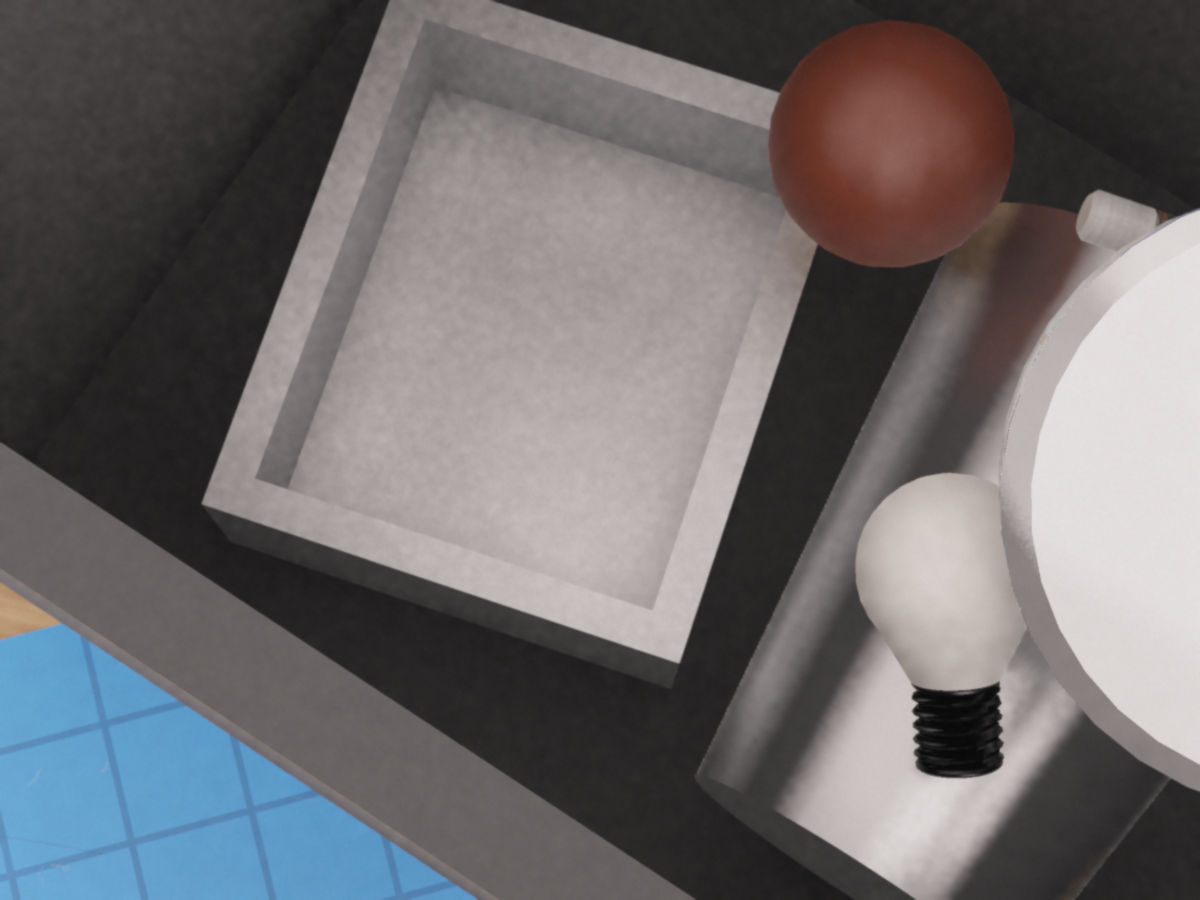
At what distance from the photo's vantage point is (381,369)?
0.491 m

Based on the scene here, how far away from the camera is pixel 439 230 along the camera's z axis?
1.629 feet

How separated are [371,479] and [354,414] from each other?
13 mm

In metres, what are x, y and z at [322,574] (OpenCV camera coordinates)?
(-0.052, 0.024, 0.485)

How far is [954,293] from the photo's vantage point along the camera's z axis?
0.433 m

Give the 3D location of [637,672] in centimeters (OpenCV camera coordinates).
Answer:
(0.7, 4.1, 47.4)

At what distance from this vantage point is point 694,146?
1.595ft

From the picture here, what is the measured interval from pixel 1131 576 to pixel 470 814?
9.7cm

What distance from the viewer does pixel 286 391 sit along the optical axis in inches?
17.84

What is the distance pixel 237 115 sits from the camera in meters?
0.480

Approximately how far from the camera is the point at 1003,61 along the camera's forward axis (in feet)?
1.621

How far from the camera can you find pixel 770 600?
485 mm

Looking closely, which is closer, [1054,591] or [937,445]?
[1054,591]

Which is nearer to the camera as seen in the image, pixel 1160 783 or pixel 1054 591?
pixel 1054 591

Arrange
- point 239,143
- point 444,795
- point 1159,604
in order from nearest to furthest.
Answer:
point 444,795 < point 1159,604 < point 239,143

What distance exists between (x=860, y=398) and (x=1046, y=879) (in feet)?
0.382

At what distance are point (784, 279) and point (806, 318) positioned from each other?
39 mm
